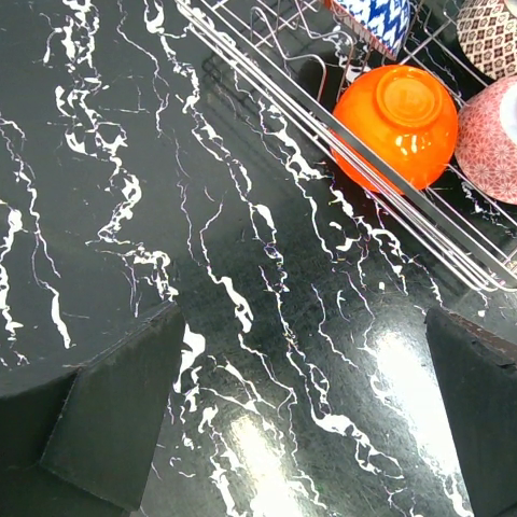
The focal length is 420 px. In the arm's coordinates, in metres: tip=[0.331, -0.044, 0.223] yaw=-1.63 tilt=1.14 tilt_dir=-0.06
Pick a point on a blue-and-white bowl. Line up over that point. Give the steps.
Blue-and-white bowl: at (380, 16)
Going straight down, the gripper lands at: (304, 354)
Error right in the image ≈ 0.053 m
Error up in the image ≈ 0.244 m
Image right, in the arm's axes = (cos(yaw), sin(yaw)) = (cos(-1.63), sin(-1.63)) = (-0.059, -0.998)
Image up, in the arm's axes = (-sin(yaw), cos(yaw)) = (0.998, -0.059)
Move = error right × image right + error up × image up = 0.053 × (-0.059, -0.998) + 0.244 × (0.998, -0.059) = (0.240, -0.067) m
New position = tip + move = (0.331, -0.044) + (0.240, -0.067) = (0.571, -0.111) m
Length of the move = √(0.240² + (-0.067)²) = 0.249 m
Already lined up (within 0.02 m)? 0.249 ≥ 0.02, so no
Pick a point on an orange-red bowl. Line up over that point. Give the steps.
Orange-red bowl: at (396, 123)
Going straight down, the gripper lands at: (304, 354)
Error right in the image ≈ 0.066 m
Error up in the image ≈ 0.162 m
Image right, in the arm's axes = (cos(yaw), sin(yaw)) = (cos(-1.63), sin(-1.63)) = (-0.059, -0.998)
Image up, in the arm's axes = (-sin(yaw), cos(yaw)) = (0.998, -0.059)
Move = error right × image right + error up × image up = 0.066 × (-0.059, -0.998) + 0.162 × (0.998, -0.059) = (0.158, -0.075) m
New position = tip + move = (0.331, -0.044) + (0.158, -0.075) = (0.489, -0.119) m
Length of the move = √(0.158² + (-0.075)²) = 0.175 m
Already lined up (within 0.02 m)? 0.175 ≥ 0.02, so no
